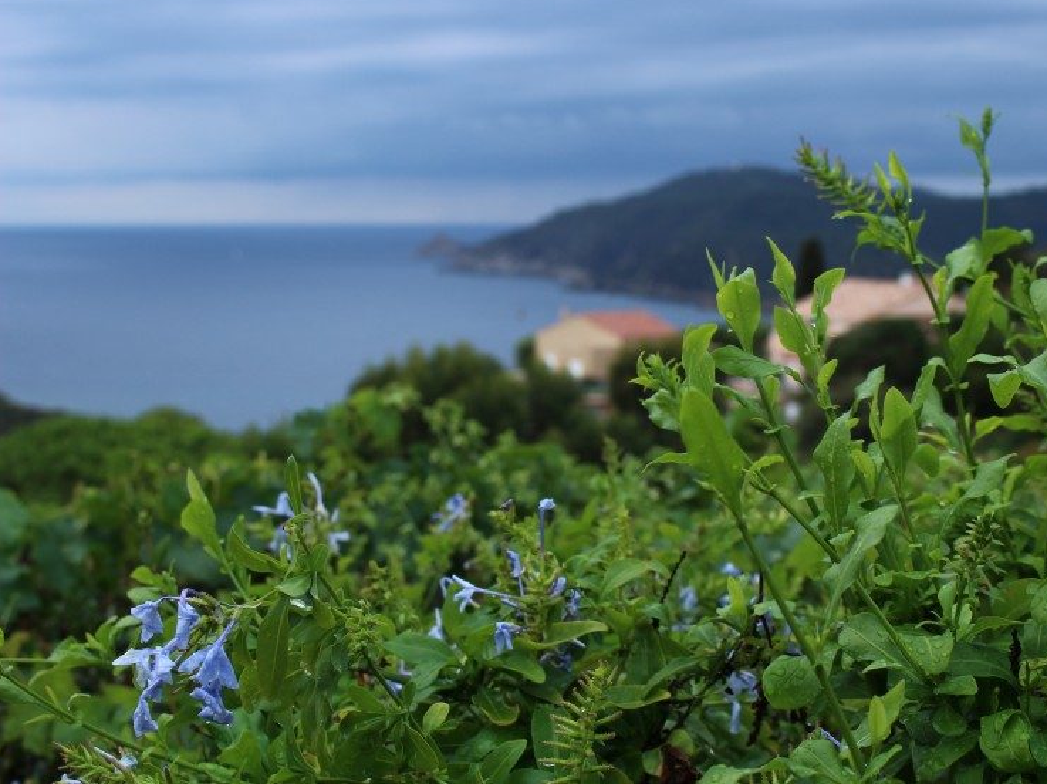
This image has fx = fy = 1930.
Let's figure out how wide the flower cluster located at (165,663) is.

2.5 in or so.

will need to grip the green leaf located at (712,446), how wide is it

Roughly 0.9 in.

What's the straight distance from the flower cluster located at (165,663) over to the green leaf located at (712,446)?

I'd say 11.0 in.

